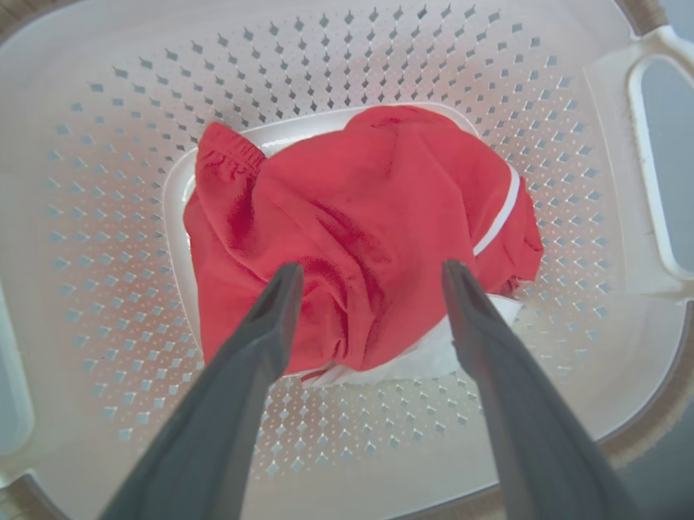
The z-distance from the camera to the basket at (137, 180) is 21cm.
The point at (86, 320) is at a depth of 18cm.
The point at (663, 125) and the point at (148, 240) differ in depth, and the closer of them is the point at (148, 240).
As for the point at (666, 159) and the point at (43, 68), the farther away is the point at (666, 159).
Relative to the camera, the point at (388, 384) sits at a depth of 24cm.
